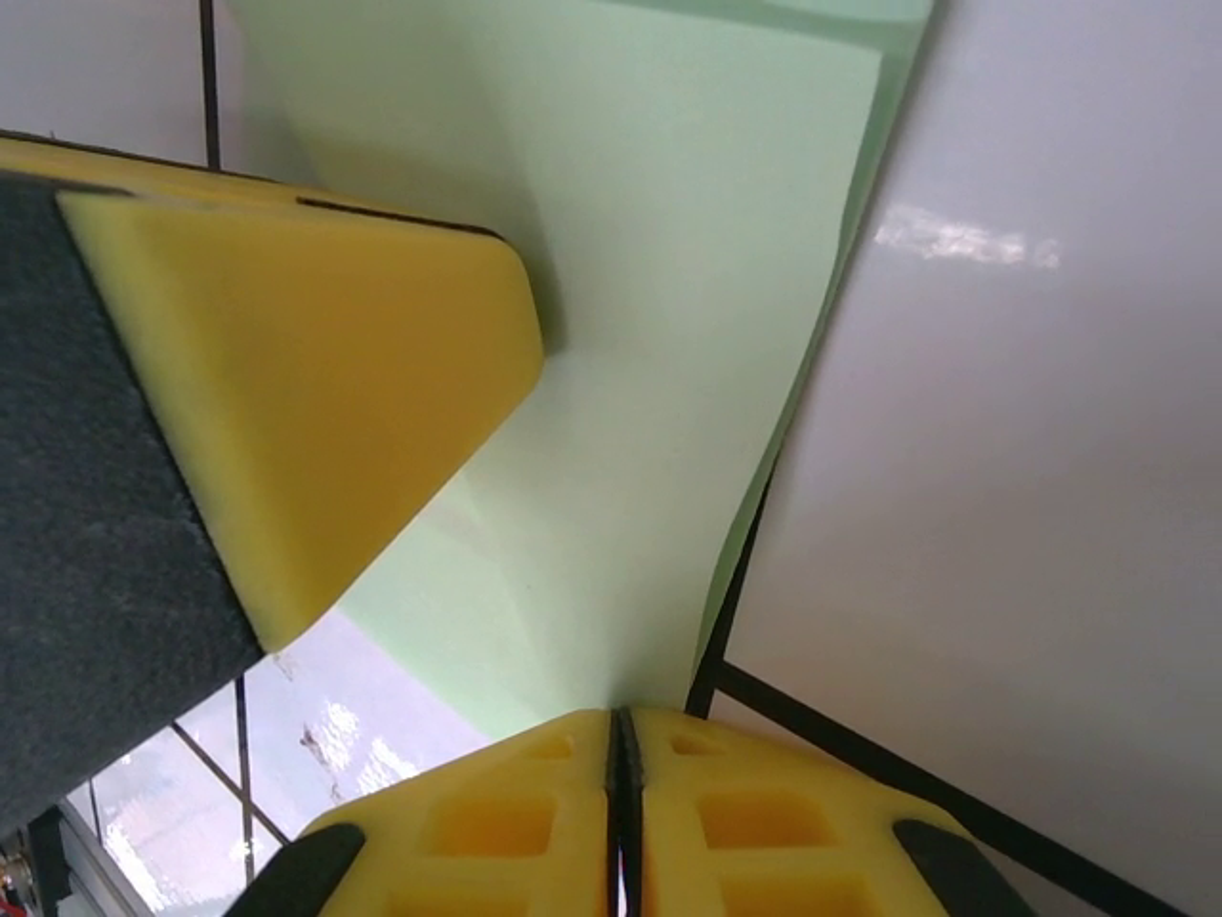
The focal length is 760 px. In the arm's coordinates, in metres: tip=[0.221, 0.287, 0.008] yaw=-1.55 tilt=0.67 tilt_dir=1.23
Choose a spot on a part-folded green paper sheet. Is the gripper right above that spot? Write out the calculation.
Part-folded green paper sheet: pixel (673, 153)
Going straight down, the gripper lands at: (631, 741)
Error right in the picture ≈ 0.007 m
Error up in the picture ≈ 0.067 m
Picture right, in the arm's axes = (cos(yaw), sin(yaw)) = (cos(-1.55), sin(-1.55)) = (0.021, -1.000)
Picture up, in the arm's axes = (-sin(yaw), cos(yaw)) = (1.000, 0.021)
Move = error right * picture right + error up * picture up = 0.007 * (0.021, -1.000) + 0.067 * (1.000, 0.021) = (0.067, -0.006) m
Goal = tip + move = (0.221, 0.287) + (0.067, -0.006) = (0.288, 0.281) m
Distance to move = sqrt(0.067^2 + (-0.006)^2) = 0.067 m
Lined up (within 0.02 m)? 0.067 >= 0.02, so no
